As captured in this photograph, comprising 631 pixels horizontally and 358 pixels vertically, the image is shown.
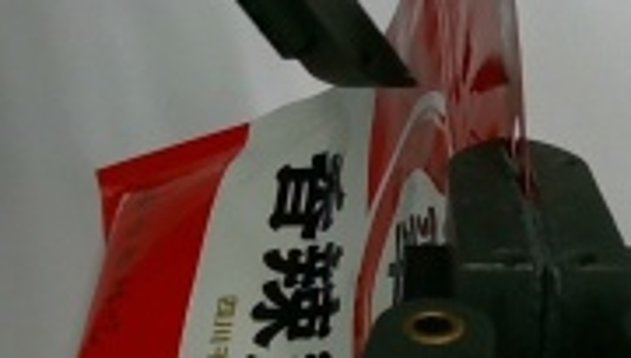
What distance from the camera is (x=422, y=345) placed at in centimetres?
7.0

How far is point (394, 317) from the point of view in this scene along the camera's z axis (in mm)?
76

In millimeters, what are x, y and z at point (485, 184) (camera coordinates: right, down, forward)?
(25, 1, 109)

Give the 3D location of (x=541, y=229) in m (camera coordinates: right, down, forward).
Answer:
(0.027, 0.006, 0.090)

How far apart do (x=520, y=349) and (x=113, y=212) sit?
0.212 metres

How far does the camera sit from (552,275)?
80mm

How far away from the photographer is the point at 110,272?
25.6 cm

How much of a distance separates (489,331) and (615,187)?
26.2 centimetres

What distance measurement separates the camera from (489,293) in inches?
3.19

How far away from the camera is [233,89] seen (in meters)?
0.307

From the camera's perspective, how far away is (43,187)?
0.923 ft

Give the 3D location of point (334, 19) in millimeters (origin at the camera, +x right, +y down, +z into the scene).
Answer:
(4, -30, 146)

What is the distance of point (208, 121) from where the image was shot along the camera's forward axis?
0.984 ft

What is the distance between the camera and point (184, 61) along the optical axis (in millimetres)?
309
